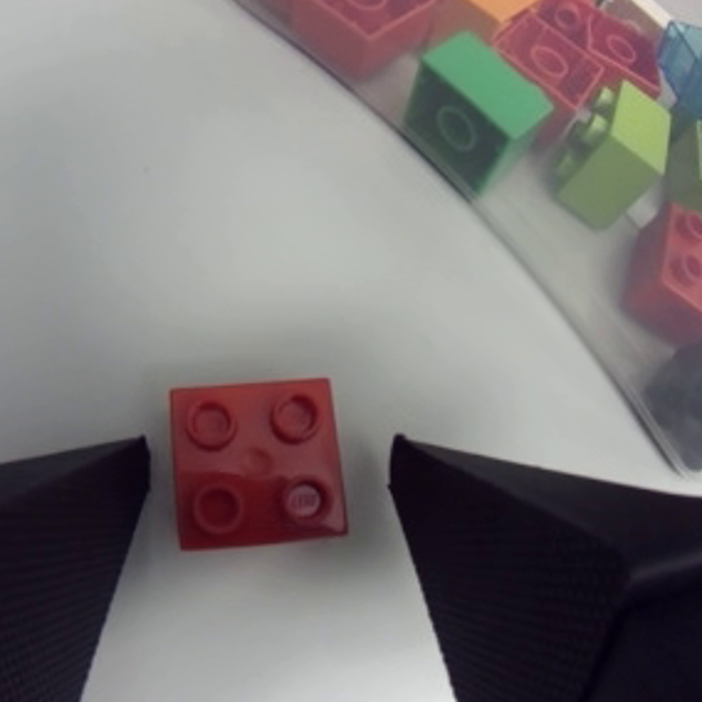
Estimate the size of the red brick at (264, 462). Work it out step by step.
Real size ≈ 3.2 cm
Edge pixels: (170, 471), (340, 455)
Size in pixels = √((340 − 170)² + (471 − 455)²) = 171 px
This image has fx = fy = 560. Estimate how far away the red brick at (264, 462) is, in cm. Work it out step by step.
Distance = focal length × real size / size in pixels = 560 × 3.2 / 171 = 10.5 cm
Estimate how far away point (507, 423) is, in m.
0.128
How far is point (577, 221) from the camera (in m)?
0.114
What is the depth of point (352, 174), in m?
0.151
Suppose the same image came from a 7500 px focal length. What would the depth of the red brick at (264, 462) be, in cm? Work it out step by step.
Distance = focal length × real size / size in pixels = 7500 × 3.2 / 171 = 140.4 cm
